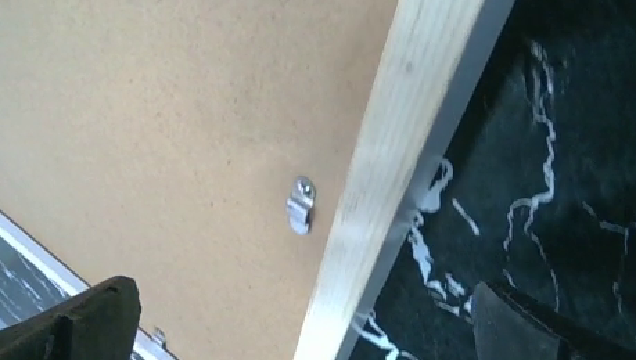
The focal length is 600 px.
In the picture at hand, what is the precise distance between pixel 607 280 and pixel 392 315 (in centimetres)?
8.1

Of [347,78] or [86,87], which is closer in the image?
[347,78]

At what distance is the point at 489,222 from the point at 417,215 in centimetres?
2.2

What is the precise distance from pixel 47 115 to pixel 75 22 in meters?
0.08

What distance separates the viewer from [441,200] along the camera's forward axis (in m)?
0.16

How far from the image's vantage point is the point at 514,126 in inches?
5.16

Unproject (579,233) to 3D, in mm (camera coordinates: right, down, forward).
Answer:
(60, 12, 136)

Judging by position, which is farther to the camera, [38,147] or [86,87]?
[38,147]

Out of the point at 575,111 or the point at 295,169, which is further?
the point at 295,169

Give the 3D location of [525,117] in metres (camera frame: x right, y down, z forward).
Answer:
(0.044, -0.013, 0.128)

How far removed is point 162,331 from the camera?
14.02 inches

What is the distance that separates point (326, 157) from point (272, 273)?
7.5 centimetres

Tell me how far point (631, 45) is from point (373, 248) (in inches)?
3.31

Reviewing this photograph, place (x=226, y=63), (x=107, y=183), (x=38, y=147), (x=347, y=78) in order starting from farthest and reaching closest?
1. (x=38, y=147)
2. (x=107, y=183)
3. (x=226, y=63)
4. (x=347, y=78)

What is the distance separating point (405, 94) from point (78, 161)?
20.5cm

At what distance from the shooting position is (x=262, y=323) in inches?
10.29

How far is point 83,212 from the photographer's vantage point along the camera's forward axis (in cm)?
31.8

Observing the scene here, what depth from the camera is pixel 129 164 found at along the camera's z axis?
9.93 inches

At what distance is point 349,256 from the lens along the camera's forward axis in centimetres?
17.6

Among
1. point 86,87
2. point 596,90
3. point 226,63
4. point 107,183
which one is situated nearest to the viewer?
point 596,90

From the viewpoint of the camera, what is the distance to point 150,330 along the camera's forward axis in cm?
37.1

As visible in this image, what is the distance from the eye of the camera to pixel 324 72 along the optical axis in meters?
0.15

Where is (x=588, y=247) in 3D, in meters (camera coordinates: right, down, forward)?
(0.063, 0.016, 0.137)
